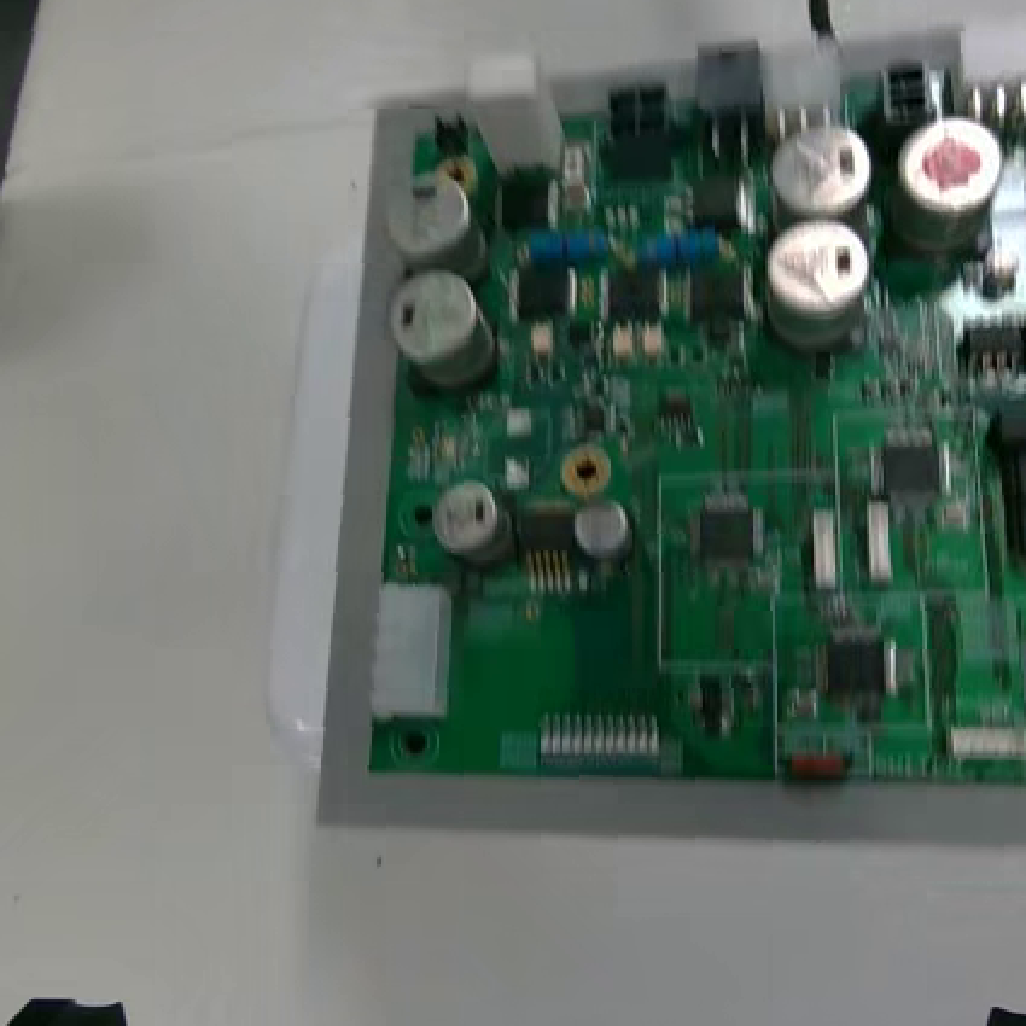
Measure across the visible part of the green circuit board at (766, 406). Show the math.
True size ≈ 12.6 cm
Edge pixels: (764, 775), (769, 119)
Apparent size = sqrt((769 - 764)^2 + (775 - 119)^2) = 656 px
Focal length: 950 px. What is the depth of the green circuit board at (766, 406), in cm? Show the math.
Depth = focal length * true size / apparent size = 950 * 12.6 / 656 = 18.2 cm
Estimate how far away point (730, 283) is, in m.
0.18
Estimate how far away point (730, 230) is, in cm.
18.7
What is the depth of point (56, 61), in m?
0.44
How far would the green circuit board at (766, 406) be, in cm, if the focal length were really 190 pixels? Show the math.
Depth = focal length * true size / apparent size = 190 * 12.6 / 656 = 3.6 cm
